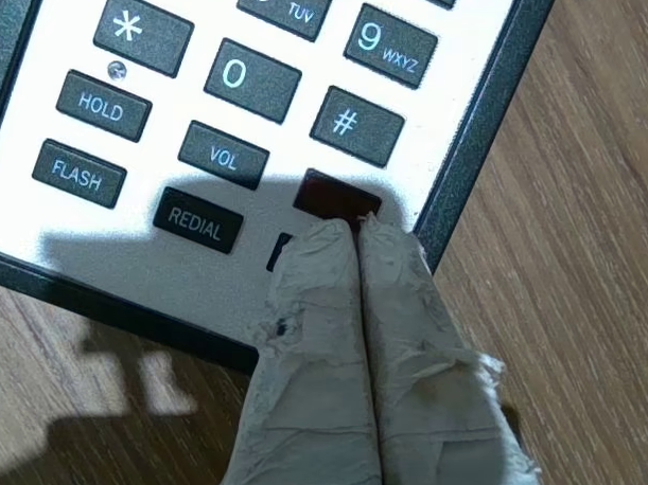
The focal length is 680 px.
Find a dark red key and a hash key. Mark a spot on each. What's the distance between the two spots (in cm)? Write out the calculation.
Dark red key: at (336, 194), depth ≈ 12.3 cm
Hash key: at (357, 125), depth ≈ 12.1 cm
Offset across the image ≈ 1.2 cm
Depth offset = 12.3 − 12.1 = 0.2 cm
Straight-line distance = √(offset across the image² + depth offset²) = √(1.2² + 0.2²) = 1.2 cm
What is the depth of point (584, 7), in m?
0.17
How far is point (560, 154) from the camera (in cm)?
16.8
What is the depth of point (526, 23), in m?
0.12
